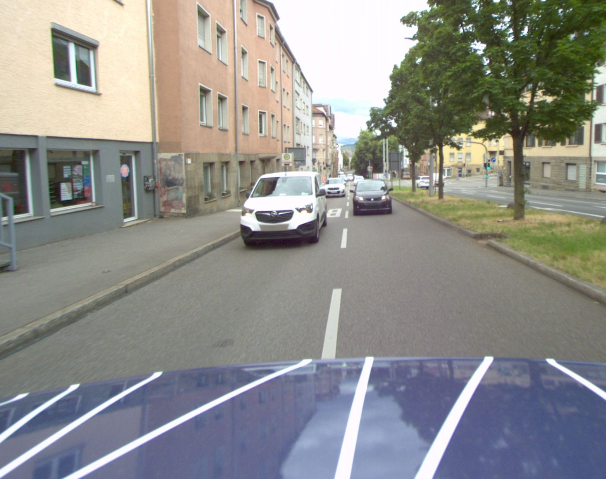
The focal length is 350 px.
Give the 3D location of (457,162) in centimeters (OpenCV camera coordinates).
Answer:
(3378, -1646, 7083)

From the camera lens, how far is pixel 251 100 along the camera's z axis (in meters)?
19.9

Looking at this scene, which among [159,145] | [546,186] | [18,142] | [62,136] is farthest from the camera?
[546,186]

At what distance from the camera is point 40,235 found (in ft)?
29.7

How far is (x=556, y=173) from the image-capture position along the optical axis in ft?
94.0

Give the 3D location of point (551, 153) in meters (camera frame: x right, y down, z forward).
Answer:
(23.73, -7.90, 29.27)

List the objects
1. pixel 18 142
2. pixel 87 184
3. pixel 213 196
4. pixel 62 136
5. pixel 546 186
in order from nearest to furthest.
pixel 18 142
pixel 62 136
pixel 87 184
pixel 213 196
pixel 546 186

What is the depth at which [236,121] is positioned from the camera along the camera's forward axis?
17.6 meters

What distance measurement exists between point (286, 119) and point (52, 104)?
23.1 meters

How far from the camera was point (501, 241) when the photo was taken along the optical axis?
7.36m

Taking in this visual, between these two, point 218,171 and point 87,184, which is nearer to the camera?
point 87,184

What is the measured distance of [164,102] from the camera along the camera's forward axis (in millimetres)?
12253

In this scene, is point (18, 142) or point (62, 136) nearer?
point (18, 142)

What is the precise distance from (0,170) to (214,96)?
6927 millimetres

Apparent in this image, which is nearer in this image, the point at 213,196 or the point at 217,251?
the point at 217,251

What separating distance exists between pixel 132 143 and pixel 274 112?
1323 cm

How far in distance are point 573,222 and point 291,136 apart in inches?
1065

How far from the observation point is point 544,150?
30278 mm

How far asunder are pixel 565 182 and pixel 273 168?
25353 mm

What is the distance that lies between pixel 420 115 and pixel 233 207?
400 inches

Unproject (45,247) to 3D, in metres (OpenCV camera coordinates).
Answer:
(-5.52, 0.06, 9.17)

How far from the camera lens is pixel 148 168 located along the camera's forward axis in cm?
1244

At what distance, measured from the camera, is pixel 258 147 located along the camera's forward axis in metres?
21.6
